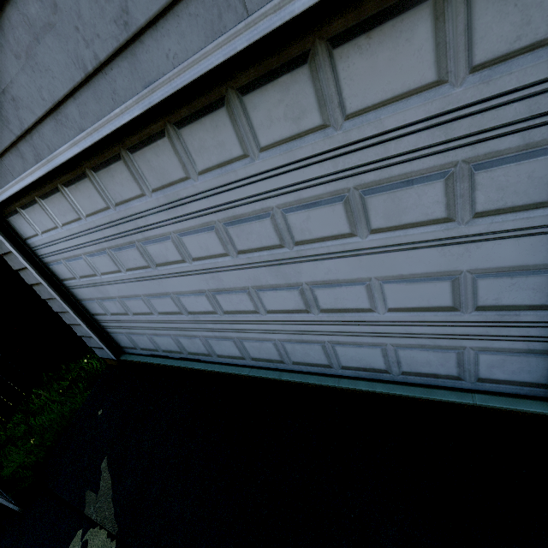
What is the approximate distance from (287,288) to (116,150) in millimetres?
1611

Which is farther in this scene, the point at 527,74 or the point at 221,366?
the point at 221,366

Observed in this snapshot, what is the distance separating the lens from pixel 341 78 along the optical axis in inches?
49.1

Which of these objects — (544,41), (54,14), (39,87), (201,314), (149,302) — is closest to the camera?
(544,41)

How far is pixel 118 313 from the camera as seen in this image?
141 inches

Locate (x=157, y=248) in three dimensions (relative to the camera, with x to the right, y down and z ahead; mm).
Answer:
(-1059, -229, 2482)

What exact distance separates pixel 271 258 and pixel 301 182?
2.04ft

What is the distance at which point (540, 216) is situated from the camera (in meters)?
1.27

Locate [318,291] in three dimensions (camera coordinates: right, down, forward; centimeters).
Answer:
(33, 13, 205)

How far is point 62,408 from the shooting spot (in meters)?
4.44

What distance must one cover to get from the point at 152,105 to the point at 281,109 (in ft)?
2.37

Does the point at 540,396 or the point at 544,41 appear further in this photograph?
the point at 540,396

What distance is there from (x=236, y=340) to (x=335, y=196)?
1.88m

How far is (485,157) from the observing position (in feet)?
4.00

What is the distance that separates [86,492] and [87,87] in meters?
3.93

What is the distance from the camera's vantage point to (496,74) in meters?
1.06

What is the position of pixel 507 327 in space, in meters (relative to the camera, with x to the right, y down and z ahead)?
(1.41, 0.32, 1.65)

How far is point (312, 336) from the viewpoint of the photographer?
2385mm

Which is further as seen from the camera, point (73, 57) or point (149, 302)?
point (149, 302)

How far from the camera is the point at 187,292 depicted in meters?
2.71

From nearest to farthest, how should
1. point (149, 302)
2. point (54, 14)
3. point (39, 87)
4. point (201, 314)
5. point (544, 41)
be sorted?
point (544, 41)
point (54, 14)
point (39, 87)
point (201, 314)
point (149, 302)

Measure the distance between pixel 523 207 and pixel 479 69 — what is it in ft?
2.10

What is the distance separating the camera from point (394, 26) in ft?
3.57
